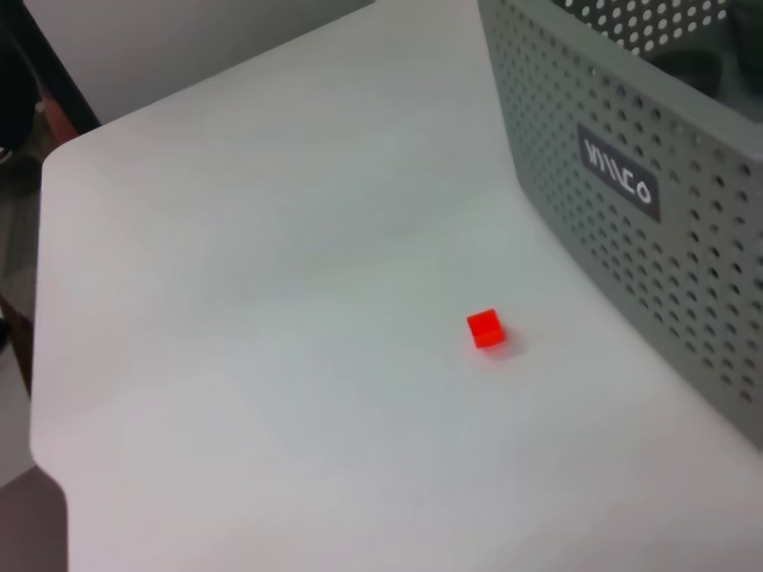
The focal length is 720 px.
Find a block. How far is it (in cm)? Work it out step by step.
Pixel: (485, 329)
Opposite edges: (482, 311), (493, 348)
Span in pixels = sqrt((493 - 482)^2 + (348 - 311)^2) = 39 px
Real span ≈ 2.0 cm
Depth = focal length * real span / span in pixels = 720 * 2.0 / 39 = 36.9 cm
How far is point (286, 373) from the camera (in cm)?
41.5
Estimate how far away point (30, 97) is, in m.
2.335
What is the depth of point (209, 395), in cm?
42.2
